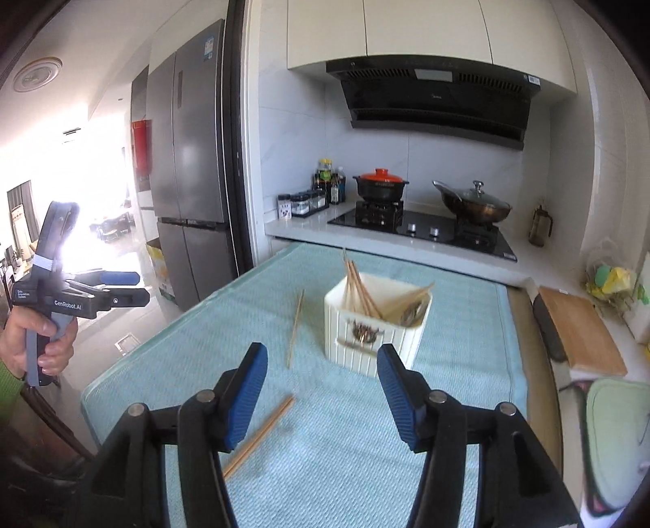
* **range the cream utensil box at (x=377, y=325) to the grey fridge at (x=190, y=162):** 45.9 inches.
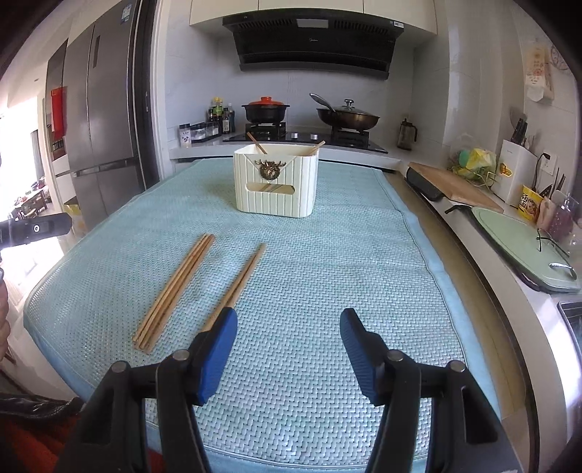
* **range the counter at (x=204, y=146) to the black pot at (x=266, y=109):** 13.8 inches.
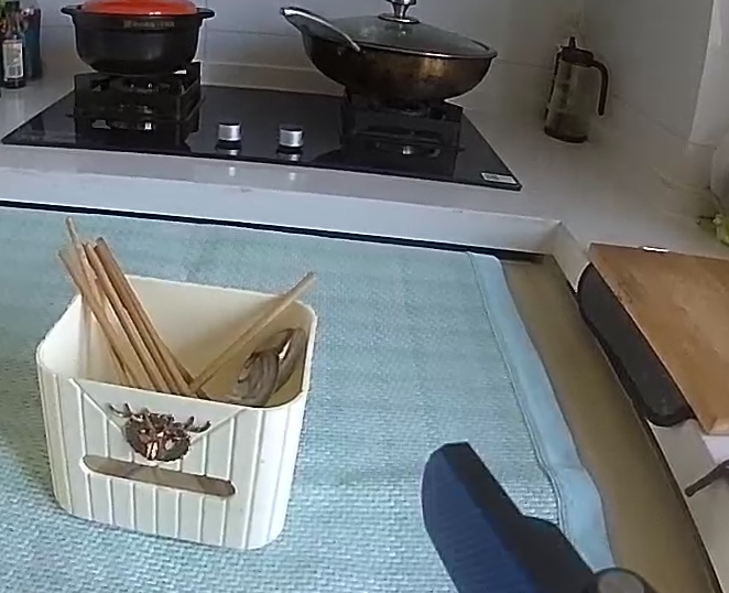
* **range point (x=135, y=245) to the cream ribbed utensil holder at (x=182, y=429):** 17.4 inches.
